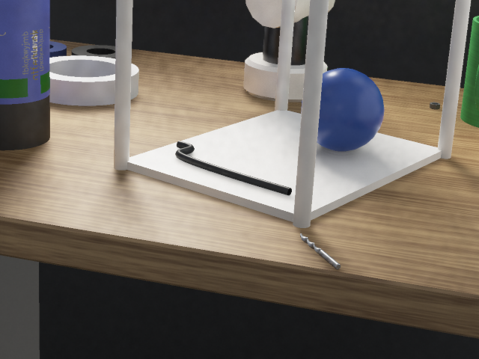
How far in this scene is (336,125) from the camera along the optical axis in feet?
2.866

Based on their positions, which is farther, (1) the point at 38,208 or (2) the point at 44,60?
(2) the point at 44,60

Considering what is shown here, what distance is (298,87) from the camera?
3.527ft

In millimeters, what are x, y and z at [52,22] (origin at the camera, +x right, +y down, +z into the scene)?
(-267, -225, 1516)

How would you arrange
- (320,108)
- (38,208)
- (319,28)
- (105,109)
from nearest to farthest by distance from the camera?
(319,28)
(38,208)
(320,108)
(105,109)

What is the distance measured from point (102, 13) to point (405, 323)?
92.0 cm

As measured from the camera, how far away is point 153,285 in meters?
1.603

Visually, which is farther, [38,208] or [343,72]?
[343,72]

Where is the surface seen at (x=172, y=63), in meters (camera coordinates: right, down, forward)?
(-0.077, -0.134, 1.218)

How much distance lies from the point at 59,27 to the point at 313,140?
86.0cm

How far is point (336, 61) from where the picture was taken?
1419mm

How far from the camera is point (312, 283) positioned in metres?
0.693

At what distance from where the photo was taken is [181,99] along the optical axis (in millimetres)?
1071

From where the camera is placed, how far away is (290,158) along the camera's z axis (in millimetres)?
886

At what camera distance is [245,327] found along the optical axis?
1.581 m

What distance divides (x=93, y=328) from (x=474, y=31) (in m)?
0.865

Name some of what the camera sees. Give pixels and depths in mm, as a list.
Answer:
- ball (348,110): 869 mm

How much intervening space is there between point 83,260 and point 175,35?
2.553 feet
